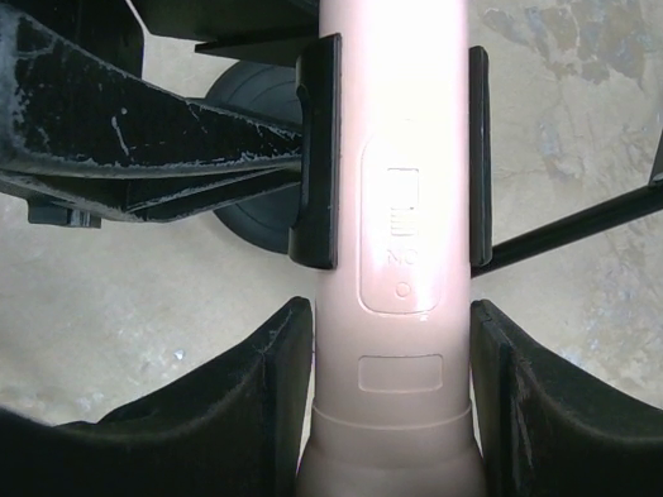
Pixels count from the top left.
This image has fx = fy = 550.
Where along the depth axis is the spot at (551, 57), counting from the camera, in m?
About 0.331 m.
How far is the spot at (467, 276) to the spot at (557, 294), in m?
About 0.270 m.
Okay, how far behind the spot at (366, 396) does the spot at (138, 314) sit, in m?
About 0.219 m.
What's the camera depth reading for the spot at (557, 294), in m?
About 0.353 m.
